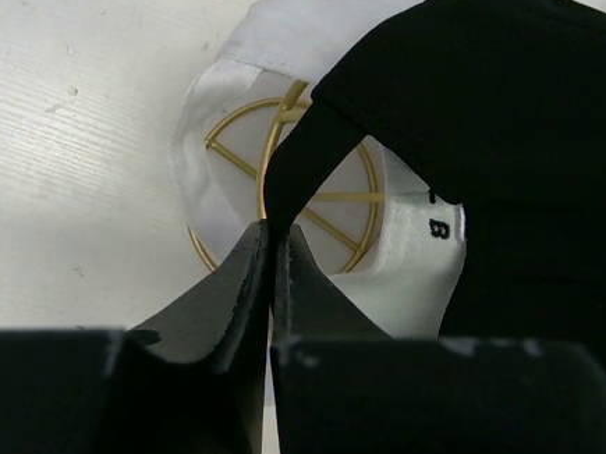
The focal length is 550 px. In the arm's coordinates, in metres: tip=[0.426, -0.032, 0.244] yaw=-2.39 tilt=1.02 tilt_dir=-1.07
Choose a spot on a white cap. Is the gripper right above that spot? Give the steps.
White cap: pixel (233, 66)
Spot straight below the gripper: (225, 227)
Gap right in the picture ≈ -0.005 m
Gap up in the picture ≈ 0.053 m
Picture right, in the arm's axes = (cos(yaw), sin(yaw)) = (cos(-2.39), sin(-2.39)) = (-0.731, -0.683)
Picture up, in the arm's axes = (-sin(yaw), cos(yaw)) = (0.683, -0.731)
Move = gap right × picture right + gap up × picture up = -0.005 × (-0.731, -0.683) + 0.053 × (0.683, -0.731) = (0.040, -0.035) m
Goal = tip + move = (0.426, -0.032) + (0.040, -0.035) = (0.466, -0.067) m
Distance to move = √(0.040² + (-0.035)²) = 0.053 m
Lined up (within 0.02 m)? 0.053 ≥ 0.02, so no
